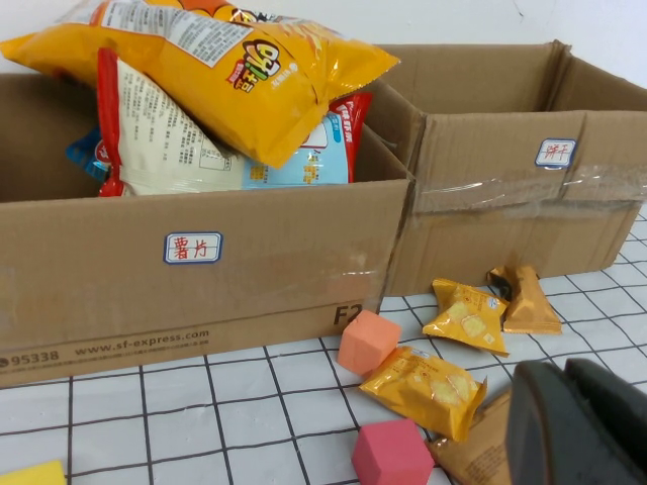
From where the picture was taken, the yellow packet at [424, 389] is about 451 mm away.
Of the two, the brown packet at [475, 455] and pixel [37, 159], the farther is pixel [37, 159].
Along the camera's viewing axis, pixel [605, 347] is 567 mm out.
